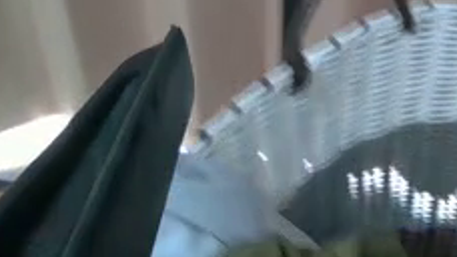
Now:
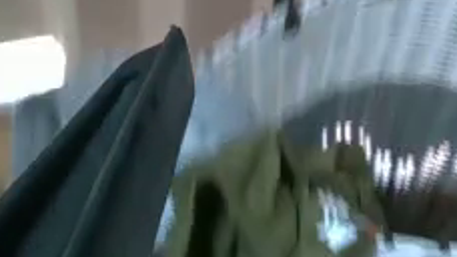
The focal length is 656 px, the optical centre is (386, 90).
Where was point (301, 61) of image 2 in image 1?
[315, 117]
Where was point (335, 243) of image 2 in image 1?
out of view
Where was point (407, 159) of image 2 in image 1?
[451, 207]
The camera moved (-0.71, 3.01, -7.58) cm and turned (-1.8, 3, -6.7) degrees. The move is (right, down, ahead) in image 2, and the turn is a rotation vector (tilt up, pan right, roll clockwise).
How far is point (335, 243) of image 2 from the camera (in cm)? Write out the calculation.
Same point in image 1: out of view, so can't triangulate
Depth by eye ≈ 39.9 cm
